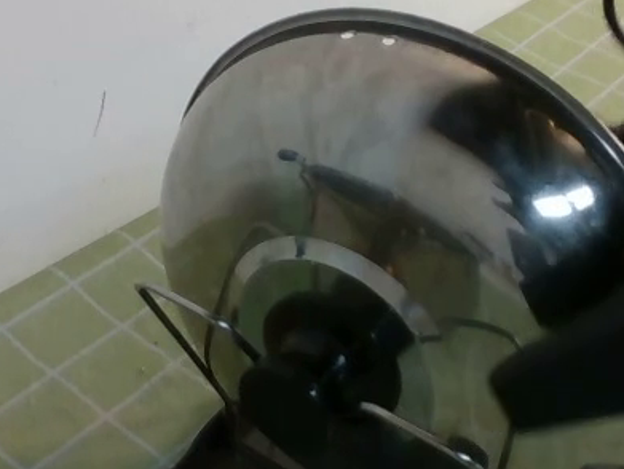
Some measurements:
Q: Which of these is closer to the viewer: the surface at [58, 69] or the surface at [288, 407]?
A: the surface at [288, 407]
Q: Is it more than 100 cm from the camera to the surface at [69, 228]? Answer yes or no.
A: no
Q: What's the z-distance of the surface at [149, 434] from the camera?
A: 48.1 cm
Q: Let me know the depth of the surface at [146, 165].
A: 60.1 cm
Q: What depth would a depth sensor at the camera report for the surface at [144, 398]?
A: 50.0 cm
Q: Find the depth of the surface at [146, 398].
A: 50.0 cm
